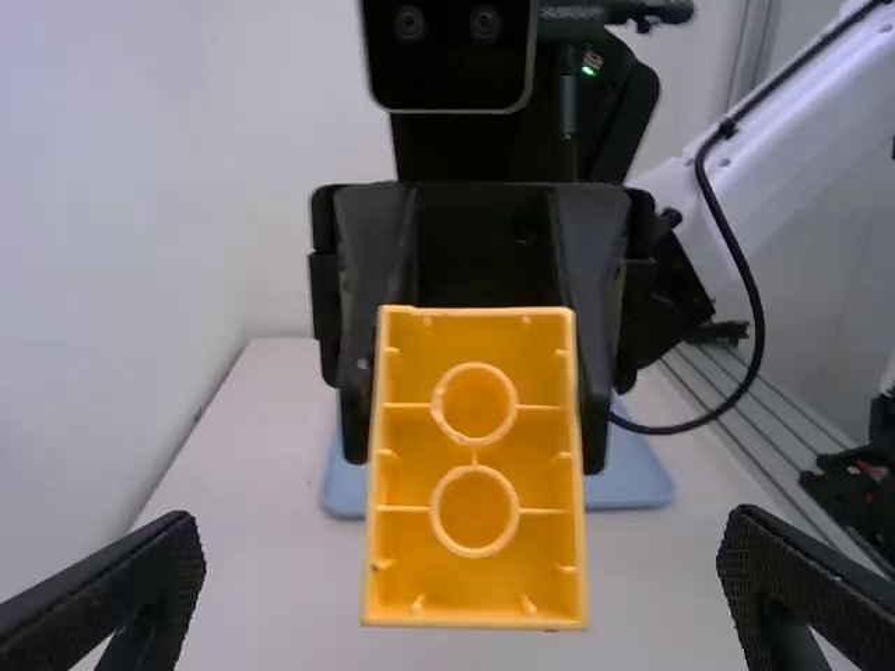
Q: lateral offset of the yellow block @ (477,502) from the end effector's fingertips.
right by 2 millimeters
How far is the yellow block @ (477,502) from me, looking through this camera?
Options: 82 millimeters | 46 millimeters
82 millimeters
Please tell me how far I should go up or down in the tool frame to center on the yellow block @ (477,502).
up by 15 millimeters
